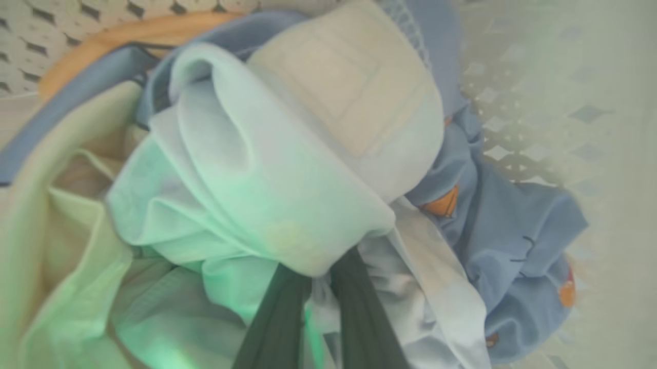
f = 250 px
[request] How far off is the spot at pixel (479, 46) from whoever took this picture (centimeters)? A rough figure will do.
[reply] 18 cm
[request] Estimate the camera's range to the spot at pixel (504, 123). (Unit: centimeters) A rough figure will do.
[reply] 20 cm
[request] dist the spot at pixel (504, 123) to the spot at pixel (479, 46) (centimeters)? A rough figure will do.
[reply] 7 cm
